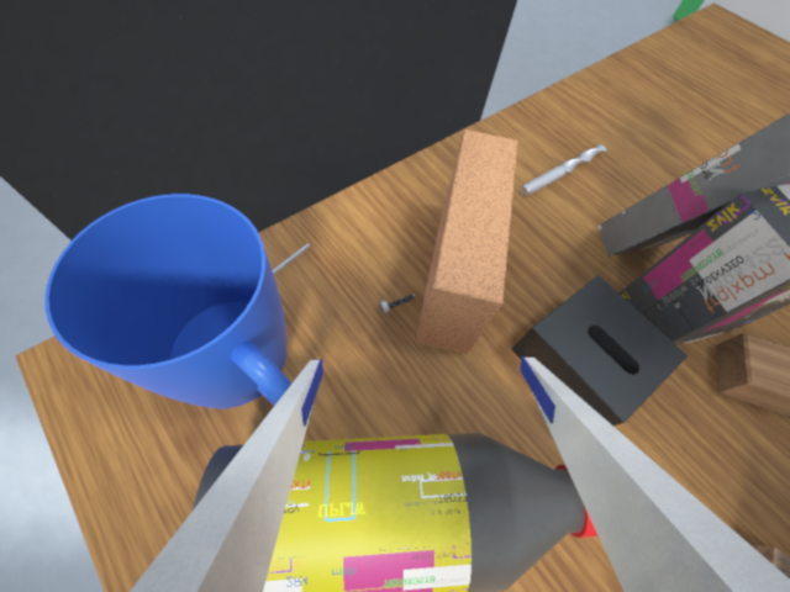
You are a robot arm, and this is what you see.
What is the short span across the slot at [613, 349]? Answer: 1.0 centimeters
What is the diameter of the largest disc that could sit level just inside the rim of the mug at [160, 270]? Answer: 7.5 centimeters
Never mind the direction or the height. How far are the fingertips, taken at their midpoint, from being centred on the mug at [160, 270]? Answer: 10.7 centimeters
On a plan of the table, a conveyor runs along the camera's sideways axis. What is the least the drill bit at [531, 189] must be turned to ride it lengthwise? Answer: 35°
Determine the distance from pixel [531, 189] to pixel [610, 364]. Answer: 15.3 centimeters
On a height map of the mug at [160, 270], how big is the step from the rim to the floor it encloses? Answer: 8.7 centimeters
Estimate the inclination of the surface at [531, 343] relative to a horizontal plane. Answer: 90°
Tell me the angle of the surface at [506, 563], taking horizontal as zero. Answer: 38°
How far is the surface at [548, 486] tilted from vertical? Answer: 57°
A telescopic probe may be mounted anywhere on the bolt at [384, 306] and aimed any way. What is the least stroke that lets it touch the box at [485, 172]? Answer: 0.6 centimeters
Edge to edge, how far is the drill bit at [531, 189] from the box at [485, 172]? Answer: 4.0 centimeters
